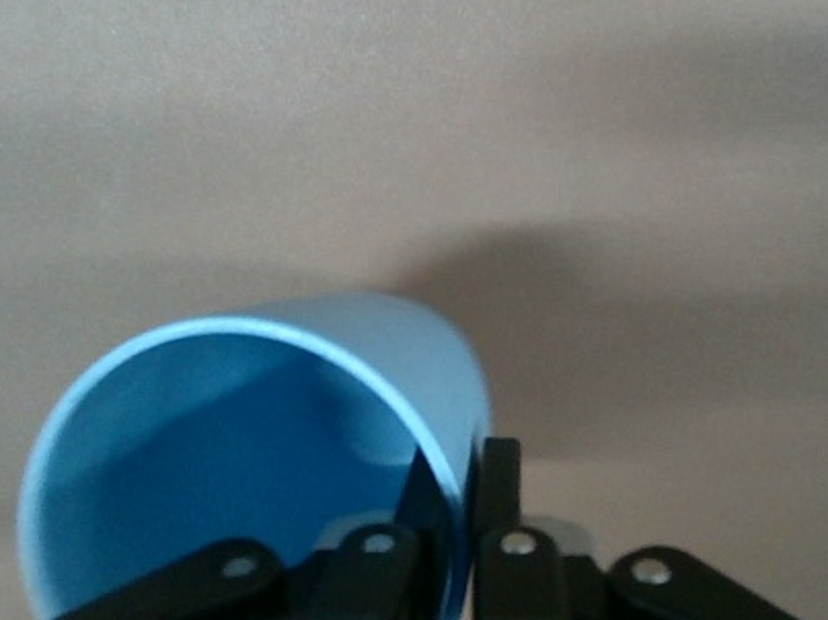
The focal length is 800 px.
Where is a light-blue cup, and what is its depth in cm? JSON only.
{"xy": [245, 462], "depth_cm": 19.9}
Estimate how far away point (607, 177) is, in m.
0.238
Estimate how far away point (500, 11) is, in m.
0.229
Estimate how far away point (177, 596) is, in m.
0.107
